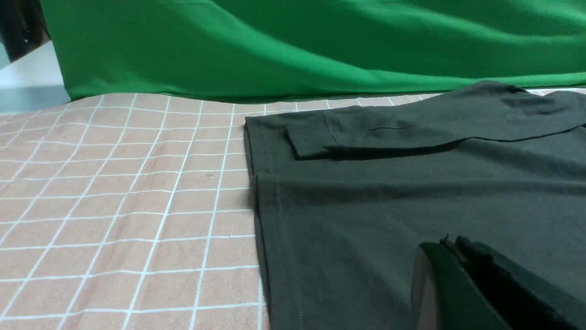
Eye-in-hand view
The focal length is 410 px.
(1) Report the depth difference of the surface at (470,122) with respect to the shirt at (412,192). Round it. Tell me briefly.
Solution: It's 5 inches deeper.
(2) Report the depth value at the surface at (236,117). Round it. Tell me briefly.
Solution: Looks like 23 inches.
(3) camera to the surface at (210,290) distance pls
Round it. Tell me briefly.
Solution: Roughly 13 inches.
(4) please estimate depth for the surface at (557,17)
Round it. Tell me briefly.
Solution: Depth: 24 inches.
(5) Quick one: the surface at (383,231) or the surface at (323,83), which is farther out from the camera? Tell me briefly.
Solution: The farther one is the surface at (323,83).
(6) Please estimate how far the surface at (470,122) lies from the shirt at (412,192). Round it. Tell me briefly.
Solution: 8 inches or so.
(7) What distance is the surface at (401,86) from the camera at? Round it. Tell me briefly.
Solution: It's about 25 inches away.
